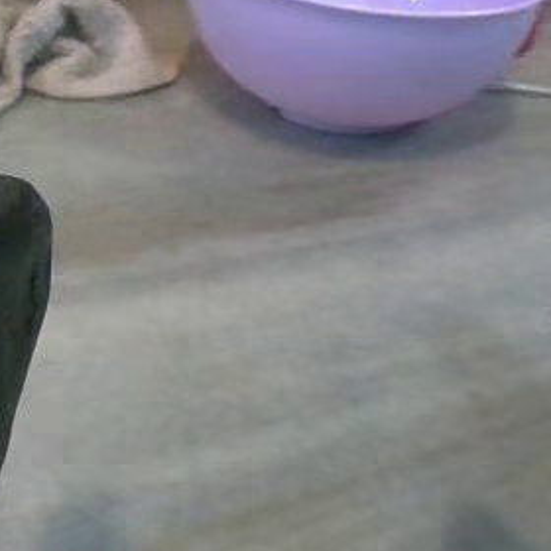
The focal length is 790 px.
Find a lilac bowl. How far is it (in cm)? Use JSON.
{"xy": [363, 18], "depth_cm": 24.4}
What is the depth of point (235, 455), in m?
0.172
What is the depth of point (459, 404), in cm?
19.1
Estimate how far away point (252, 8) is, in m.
0.257
